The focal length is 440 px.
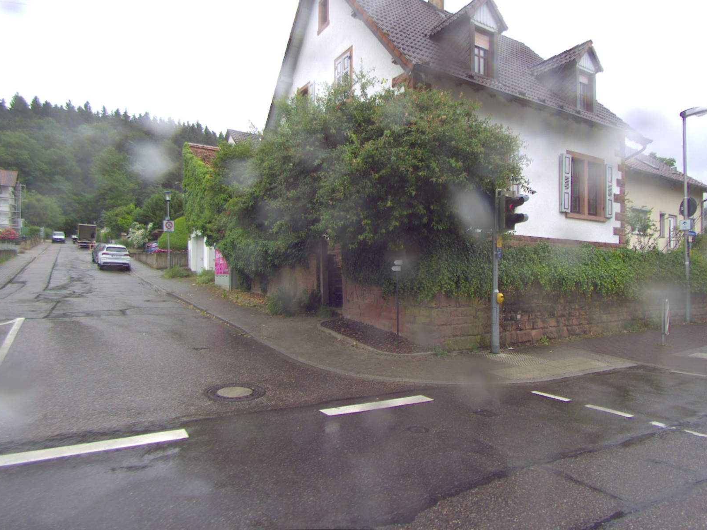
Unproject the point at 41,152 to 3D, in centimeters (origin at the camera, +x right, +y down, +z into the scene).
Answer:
(-383, -133, 514)

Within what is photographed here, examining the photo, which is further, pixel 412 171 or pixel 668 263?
pixel 668 263

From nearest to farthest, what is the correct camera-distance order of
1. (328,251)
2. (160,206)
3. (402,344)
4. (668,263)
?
(402,344)
(328,251)
(668,263)
(160,206)

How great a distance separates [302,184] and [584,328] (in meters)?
7.77

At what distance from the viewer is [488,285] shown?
29.8ft

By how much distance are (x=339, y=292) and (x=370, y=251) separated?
3123mm

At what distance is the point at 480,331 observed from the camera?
897 cm

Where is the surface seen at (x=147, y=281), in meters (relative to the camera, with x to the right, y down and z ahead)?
(-11.09, 0.82, 22.83)

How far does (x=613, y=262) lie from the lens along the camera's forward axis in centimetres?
1215

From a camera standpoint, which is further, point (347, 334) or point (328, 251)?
point (328, 251)

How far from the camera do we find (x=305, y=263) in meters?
12.0

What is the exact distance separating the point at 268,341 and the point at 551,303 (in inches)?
257

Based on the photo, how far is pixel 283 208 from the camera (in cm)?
847

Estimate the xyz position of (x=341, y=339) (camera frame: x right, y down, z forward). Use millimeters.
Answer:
(-243, 1436, 8699)

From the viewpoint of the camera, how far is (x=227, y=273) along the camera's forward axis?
1639cm

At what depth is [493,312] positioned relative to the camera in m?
8.56

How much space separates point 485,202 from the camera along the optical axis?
8380 mm

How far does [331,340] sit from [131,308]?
244 inches

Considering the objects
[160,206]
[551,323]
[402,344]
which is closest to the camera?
[402,344]

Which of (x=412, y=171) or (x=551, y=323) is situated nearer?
(x=412, y=171)

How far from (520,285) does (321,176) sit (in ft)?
16.8

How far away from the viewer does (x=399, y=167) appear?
7.00m

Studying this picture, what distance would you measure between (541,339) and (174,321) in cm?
1968
